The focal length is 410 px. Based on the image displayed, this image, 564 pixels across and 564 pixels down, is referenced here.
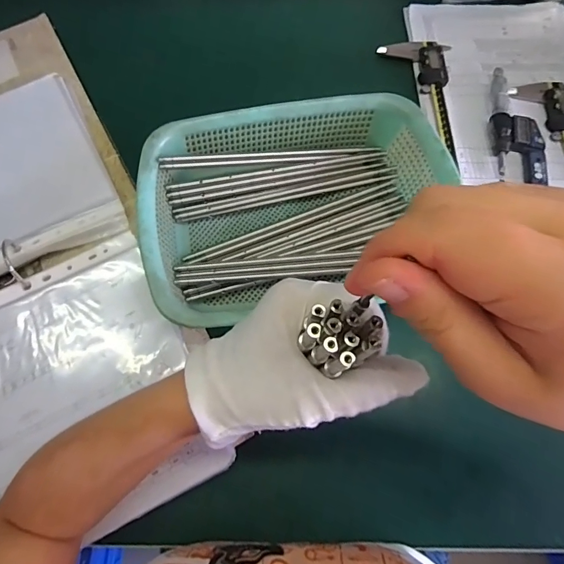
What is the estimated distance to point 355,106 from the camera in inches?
16.70

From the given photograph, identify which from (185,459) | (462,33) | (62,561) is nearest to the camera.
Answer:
(62,561)

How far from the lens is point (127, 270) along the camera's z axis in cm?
38.9

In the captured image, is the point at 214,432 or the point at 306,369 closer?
the point at 306,369

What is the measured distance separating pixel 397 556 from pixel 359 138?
382mm

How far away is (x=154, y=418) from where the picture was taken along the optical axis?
0.792 ft

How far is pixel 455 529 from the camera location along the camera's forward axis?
0.40m

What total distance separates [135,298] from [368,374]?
0.857ft

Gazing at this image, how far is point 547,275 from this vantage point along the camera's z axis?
0.11m

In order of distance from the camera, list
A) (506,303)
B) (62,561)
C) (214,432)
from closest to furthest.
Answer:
1. (506,303)
2. (214,432)
3. (62,561)

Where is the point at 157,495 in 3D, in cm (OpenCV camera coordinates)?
(-10.4, 17.0, 34.1)

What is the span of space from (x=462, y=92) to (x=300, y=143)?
22.4cm

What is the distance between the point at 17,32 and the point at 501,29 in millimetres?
657

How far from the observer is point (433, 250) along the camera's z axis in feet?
0.40

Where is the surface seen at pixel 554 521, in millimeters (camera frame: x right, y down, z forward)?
(227, 198, 402)

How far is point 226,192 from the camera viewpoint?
0.44 meters

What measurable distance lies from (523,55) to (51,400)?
2.224ft

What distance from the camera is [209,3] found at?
586mm

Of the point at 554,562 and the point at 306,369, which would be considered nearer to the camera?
the point at 306,369

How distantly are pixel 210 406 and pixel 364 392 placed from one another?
78 millimetres

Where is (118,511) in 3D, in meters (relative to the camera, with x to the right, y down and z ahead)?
(-0.133, 0.179, 0.331)

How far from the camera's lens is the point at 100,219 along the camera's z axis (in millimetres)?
412
